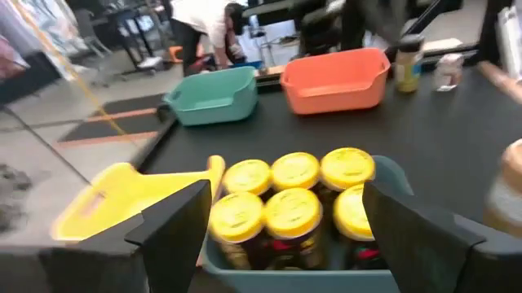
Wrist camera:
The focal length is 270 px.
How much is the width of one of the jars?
4.9 cm
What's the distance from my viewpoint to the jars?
26.8 cm
